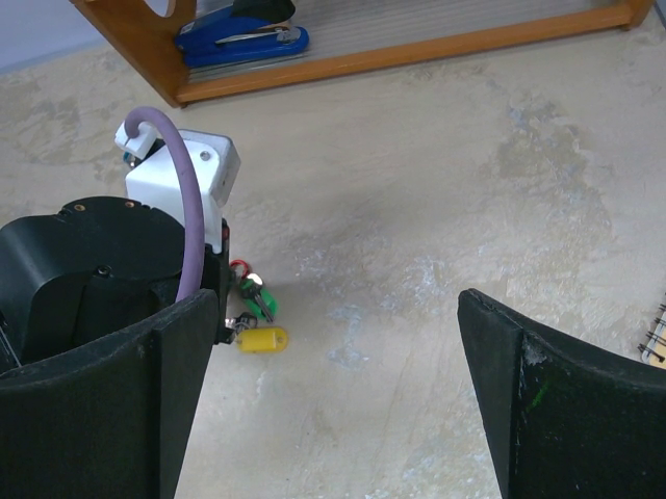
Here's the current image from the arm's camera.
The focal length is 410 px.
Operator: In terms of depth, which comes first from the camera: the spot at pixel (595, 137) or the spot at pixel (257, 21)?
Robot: The spot at pixel (595, 137)
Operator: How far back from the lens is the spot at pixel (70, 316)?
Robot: Roughly 161 mm
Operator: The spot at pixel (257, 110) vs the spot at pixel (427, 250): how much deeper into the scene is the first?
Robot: Roughly 86 mm
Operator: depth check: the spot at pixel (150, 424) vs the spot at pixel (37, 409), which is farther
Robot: The spot at pixel (150, 424)
